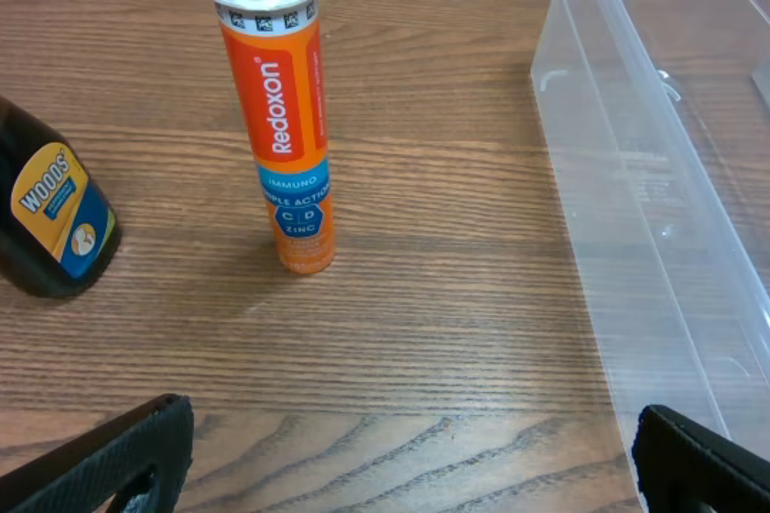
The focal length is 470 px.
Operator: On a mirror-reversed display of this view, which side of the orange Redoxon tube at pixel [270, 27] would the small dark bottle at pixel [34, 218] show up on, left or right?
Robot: right
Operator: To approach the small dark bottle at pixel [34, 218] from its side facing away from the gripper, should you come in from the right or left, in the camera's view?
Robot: left
